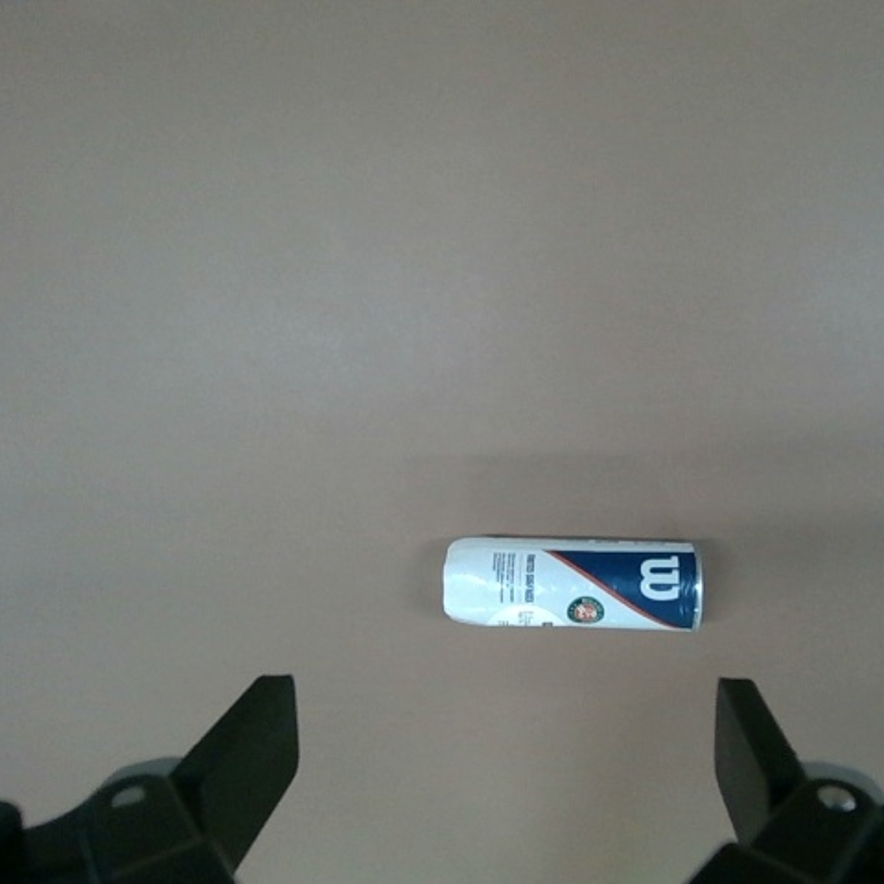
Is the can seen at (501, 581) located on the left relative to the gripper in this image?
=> yes
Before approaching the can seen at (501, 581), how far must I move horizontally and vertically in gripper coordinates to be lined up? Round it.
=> 0.03 m to the left / 0.08 m down
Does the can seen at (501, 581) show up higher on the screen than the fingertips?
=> yes
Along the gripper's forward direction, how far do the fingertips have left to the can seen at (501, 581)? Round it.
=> 0.41 m
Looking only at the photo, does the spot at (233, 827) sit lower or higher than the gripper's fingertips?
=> lower
